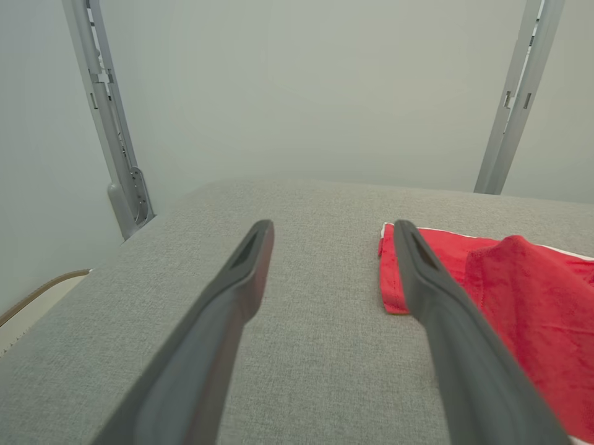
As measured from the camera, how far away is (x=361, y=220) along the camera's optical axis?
15.20 inches

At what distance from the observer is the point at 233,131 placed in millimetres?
802

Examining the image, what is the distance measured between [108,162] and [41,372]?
65.7cm

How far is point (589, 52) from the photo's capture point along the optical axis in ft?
1.843

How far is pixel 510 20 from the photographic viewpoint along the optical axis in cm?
56.7

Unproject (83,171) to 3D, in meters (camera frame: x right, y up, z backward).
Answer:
(-0.477, 0.115, -0.693)

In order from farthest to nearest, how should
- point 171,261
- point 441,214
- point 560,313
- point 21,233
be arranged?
point 21,233 → point 441,214 → point 171,261 → point 560,313

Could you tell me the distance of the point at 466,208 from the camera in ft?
1.360

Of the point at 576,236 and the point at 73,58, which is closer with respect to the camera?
the point at 576,236

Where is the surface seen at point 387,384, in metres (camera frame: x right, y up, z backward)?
(0.064, -0.116, -0.211)

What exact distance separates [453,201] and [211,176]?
66.0 centimetres

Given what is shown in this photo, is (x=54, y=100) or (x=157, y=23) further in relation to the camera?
(x=157, y=23)

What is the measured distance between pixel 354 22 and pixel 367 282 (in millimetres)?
600

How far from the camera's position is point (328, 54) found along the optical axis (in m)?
0.667

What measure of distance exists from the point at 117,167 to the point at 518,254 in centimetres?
87.8

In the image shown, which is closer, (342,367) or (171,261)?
(342,367)

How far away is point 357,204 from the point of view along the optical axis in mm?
425

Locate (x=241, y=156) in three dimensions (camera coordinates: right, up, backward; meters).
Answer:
(-0.150, 0.181, -0.833)

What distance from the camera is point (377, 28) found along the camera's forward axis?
2.045 ft

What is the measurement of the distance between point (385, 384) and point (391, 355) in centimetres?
2.3

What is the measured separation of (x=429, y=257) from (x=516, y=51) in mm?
771

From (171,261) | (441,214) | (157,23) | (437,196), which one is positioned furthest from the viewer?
(157,23)

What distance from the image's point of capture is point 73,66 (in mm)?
629
